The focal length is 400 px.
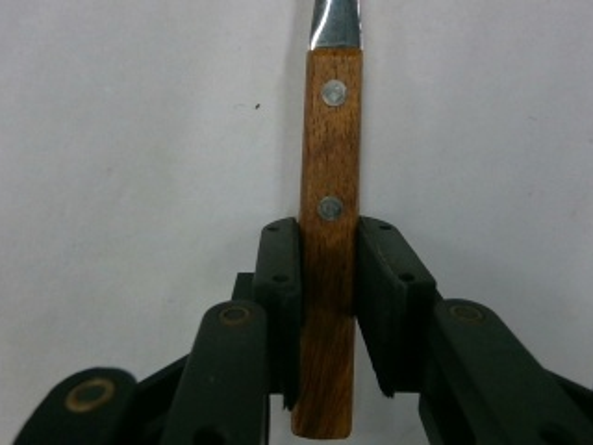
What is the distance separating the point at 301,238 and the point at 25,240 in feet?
0.253

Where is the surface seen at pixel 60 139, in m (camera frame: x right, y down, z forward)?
(-0.063, -0.022, 0.106)

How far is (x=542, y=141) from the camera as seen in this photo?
0.107m

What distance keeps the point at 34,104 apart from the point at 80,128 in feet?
0.045

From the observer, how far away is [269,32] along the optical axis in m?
0.104

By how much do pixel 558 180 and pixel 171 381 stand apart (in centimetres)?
10.7

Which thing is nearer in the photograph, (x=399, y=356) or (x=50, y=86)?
(x=399, y=356)

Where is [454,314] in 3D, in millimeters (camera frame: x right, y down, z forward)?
(26, 15, 67)

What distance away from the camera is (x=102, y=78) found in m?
0.105

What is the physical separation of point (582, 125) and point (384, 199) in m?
0.056

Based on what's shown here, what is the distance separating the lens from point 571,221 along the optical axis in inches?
4.29

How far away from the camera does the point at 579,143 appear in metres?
0.107

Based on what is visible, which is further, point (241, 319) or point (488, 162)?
point (488, 162)

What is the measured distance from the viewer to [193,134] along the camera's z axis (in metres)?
0.106

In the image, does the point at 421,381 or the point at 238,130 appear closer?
the point at 421,381

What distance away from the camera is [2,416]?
112 millimetres

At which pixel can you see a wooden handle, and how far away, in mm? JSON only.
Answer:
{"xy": [330, 167], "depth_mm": 88}

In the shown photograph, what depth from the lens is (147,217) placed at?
108 millimetres
